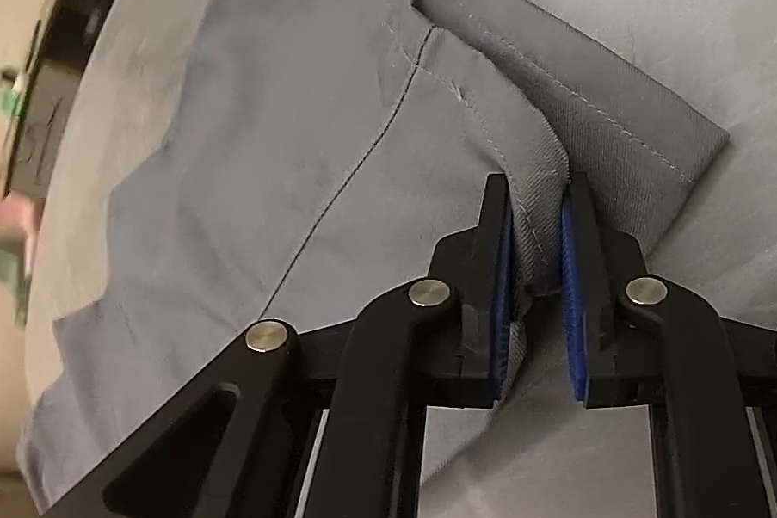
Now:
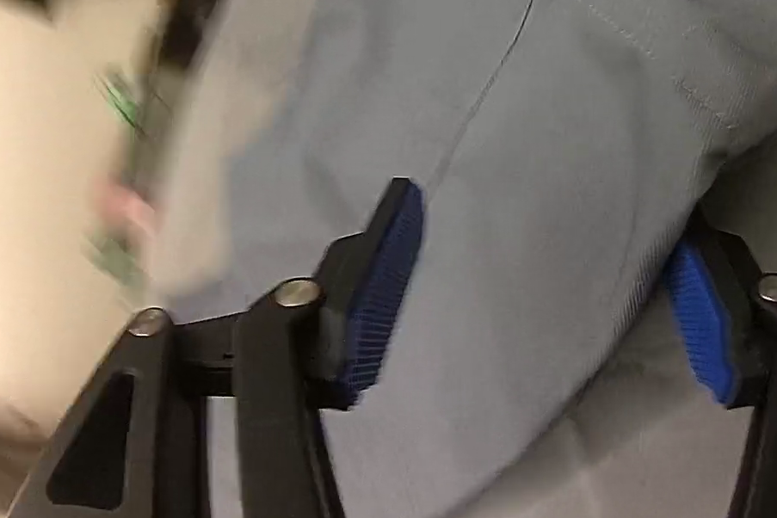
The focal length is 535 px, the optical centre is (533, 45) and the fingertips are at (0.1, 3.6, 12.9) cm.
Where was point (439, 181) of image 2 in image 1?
[301, 250]
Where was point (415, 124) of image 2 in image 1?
[280, 189]
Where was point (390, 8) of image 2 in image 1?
[260, 61]
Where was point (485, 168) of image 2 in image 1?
[355, 240]
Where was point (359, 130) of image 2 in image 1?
[229, 182]
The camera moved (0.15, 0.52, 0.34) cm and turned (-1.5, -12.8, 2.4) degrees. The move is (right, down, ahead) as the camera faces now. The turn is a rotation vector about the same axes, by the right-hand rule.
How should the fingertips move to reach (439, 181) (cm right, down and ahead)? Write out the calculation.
Match in image 1: (301, 250)
Lens distortion: too large to triangulate
Depth ≈ 17.7 cm
Right of the camera ≈ -3.2 cm
Down from the camera ≈ 4.7 cm
Offset = (right, down, depth) - fingertips = (-3.2, 4.7, 17.7) - (0.1, 3.6, 12.9) = (-3.3, 1.1, 4.8) cm
Between the fingers? no
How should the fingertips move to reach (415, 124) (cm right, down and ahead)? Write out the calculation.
Match in image 1: (280, 189)
Lens distortion: too large to triangulate
Depth ≈ 19.6 cm
Right of the camera ≈ -4.5 cm
Down from the camera ≈ 3.0 cm
Offset = (right, down, depth) - fingertips = (-4.5, 3.0, 19.6) - (0.1, 3.6, 12.9) = (-4.6, -0.6, 6.7) cm
Between the fingers? no
